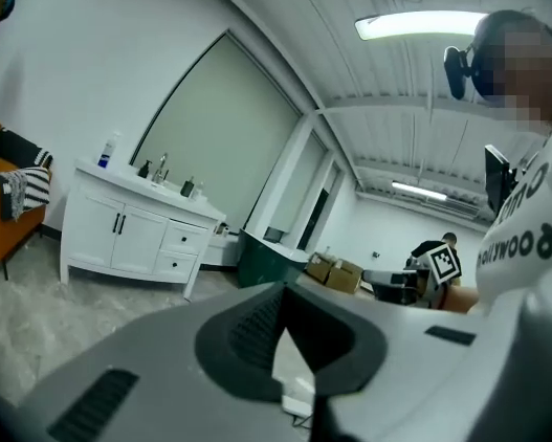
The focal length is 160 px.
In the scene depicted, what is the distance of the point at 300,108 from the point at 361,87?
0.947 meters

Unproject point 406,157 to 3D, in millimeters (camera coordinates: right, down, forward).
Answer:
(2436, -1145, 2240)

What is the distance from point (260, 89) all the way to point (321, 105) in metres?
0.934

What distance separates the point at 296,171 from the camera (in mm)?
2532

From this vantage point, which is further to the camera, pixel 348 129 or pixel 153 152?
pixel 348 129

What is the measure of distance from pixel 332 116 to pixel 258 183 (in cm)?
166.3

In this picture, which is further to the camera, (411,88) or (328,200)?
(328,200)

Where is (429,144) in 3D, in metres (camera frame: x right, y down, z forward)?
(2.401, -1.160, 1.643)

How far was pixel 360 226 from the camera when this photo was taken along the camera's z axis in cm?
404.6

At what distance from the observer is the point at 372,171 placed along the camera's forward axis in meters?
3.082

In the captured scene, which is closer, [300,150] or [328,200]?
[300,150]

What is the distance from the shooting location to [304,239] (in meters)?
3.429

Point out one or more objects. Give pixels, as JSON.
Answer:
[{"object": "cabinet", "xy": [128, 235]}]

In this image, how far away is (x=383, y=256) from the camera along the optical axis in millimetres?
3563

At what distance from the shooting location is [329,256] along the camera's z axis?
3.229 metres

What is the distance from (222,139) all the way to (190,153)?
0.390 metres

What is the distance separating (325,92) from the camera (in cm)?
183.7

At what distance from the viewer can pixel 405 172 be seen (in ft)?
8.052
